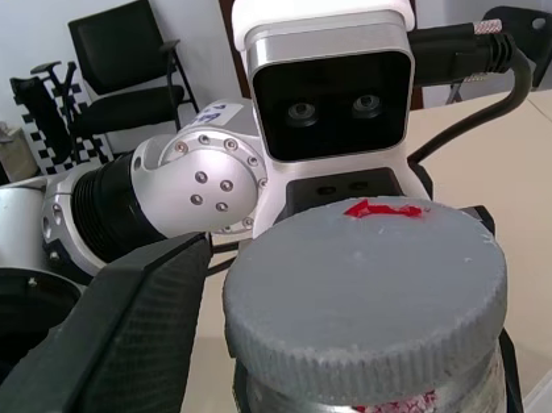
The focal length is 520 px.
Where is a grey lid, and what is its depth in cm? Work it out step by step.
Location: (373, 308)
Edges: (226, 313), (505, 289)
Apparent size = sqrt((505 - 226)**2 + (313 - 289)**2) = 280 px
Physical size ~ 4.3 cm
Depth = focal length * physical size / apparent size = 520 * 4.3 / 280 = 8.0 cm
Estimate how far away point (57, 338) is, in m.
0.064
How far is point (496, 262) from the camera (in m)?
0.083
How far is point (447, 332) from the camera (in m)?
0.069
